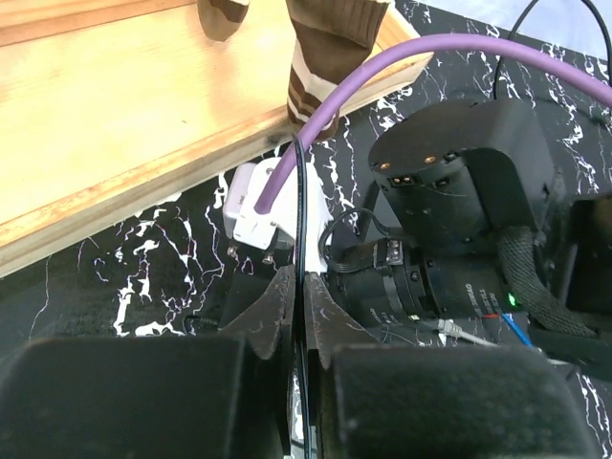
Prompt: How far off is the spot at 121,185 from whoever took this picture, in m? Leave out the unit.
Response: 0.303

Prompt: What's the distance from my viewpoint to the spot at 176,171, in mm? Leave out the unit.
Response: 331

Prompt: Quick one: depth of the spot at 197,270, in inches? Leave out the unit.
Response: 13.6

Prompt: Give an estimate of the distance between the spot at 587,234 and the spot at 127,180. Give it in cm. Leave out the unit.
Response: 31.4

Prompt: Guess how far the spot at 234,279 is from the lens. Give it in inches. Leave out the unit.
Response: 13.4

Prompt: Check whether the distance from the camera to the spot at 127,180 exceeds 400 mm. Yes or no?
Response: No

